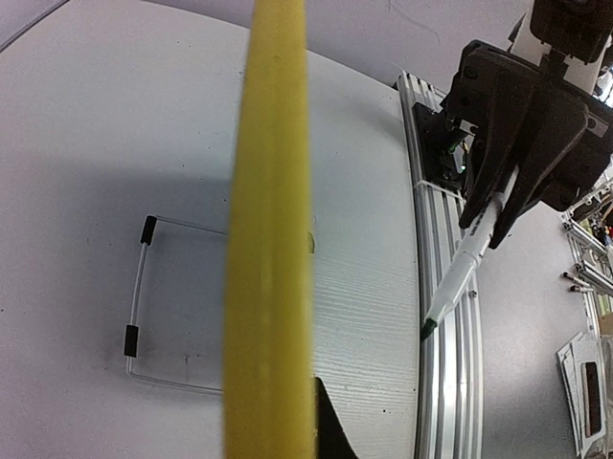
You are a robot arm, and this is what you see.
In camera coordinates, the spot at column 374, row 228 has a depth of 40.5 centimetres.
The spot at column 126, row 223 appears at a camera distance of 29.3 centimetres.
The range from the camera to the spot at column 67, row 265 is 25.1 centimetres.
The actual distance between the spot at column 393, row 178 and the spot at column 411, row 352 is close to 25.0 centimetres.
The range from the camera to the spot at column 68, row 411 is 19.2 centimetres.
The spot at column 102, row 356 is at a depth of 22.8 centimetres.
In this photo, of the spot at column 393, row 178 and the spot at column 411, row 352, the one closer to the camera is the spot at column 411, row 352.
